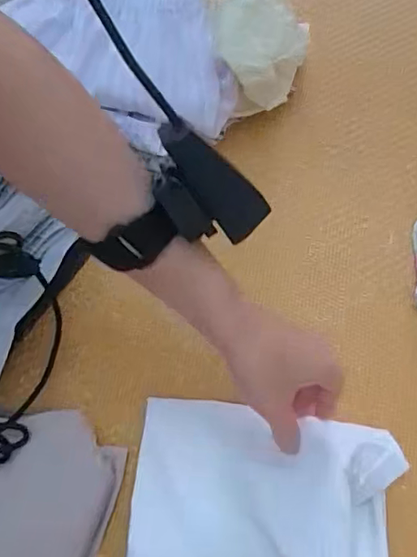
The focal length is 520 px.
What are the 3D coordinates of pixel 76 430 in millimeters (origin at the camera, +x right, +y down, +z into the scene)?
(-107, 122, 457)

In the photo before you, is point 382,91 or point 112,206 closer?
point 112,206

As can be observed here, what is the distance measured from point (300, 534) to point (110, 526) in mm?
158

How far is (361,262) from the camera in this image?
0.487 meters

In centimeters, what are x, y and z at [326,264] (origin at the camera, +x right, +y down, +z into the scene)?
(11.5, -1.6, 49.2)

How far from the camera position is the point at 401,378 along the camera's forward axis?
0.450 m

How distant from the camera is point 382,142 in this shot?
1.712 ft

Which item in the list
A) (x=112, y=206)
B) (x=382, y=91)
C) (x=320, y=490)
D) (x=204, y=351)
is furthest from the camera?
(x=382, y=91)

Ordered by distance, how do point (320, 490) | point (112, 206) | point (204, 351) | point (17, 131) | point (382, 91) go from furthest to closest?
point (382, 91)
point (204, 351)
point (320, 490)
point (112, 206)
point (17, 131)

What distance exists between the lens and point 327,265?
1.611ft

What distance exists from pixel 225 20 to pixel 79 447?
1.305 ft

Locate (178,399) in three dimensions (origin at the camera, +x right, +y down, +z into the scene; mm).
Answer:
(-23, 99, 456)

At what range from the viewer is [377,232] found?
493 millimetres

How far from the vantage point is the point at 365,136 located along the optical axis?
52.7cm

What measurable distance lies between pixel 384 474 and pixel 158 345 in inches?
8.53

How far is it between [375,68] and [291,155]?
147 mm

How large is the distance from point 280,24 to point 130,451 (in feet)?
1.322

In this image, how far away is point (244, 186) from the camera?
27.9cm

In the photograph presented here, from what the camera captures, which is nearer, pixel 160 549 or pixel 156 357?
pixel 160 549

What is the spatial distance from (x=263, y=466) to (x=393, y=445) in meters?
0.105

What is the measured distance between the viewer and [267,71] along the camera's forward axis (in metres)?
0.464

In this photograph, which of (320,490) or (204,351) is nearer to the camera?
(320,490)

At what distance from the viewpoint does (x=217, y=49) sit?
1.507ft
